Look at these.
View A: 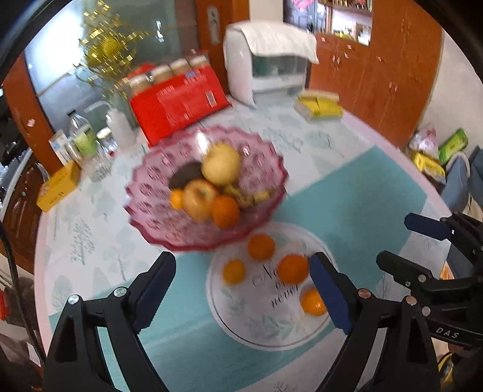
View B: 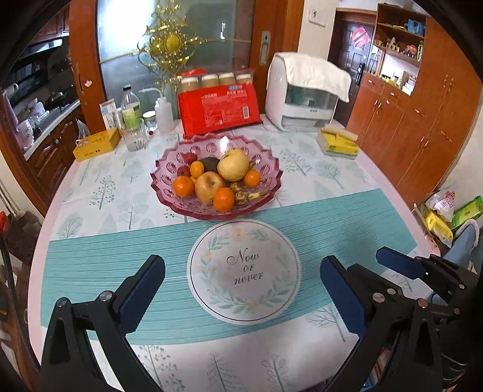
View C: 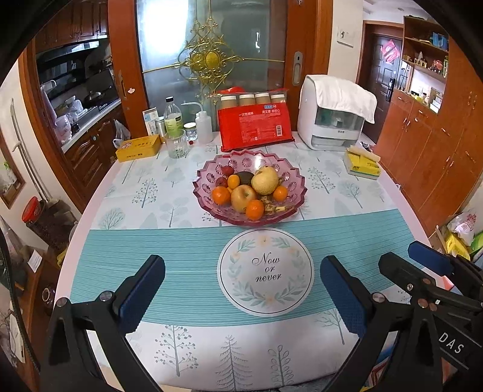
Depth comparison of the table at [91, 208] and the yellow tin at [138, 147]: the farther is the yellow tin.
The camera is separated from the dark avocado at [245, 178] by 47.5 centimetres.
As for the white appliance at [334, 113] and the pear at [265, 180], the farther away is the white appliance.
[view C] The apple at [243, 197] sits 42.8 centimetres from the camera.
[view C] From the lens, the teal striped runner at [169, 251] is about 39.4 centimetres away.
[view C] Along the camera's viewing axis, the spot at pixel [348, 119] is 57.9 centimetres out.
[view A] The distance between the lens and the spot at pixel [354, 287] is 7.2 centimetres.
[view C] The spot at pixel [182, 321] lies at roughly 28.9 centimetres from the camera.
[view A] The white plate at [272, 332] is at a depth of 21.0 centimetres.
